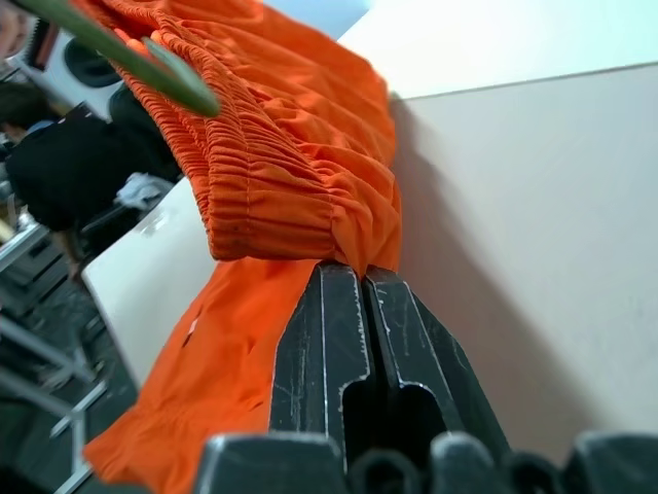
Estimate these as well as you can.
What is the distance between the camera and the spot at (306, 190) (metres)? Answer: 0.096 metres
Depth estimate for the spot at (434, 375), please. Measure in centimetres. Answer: 5.9 centimetres
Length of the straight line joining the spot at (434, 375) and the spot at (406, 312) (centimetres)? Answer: 1.3 centimetres
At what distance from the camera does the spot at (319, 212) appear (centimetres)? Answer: 9.3 centimetres
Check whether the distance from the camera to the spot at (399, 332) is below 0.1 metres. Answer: Yep
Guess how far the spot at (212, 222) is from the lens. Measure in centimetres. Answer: 9.0 centimetres
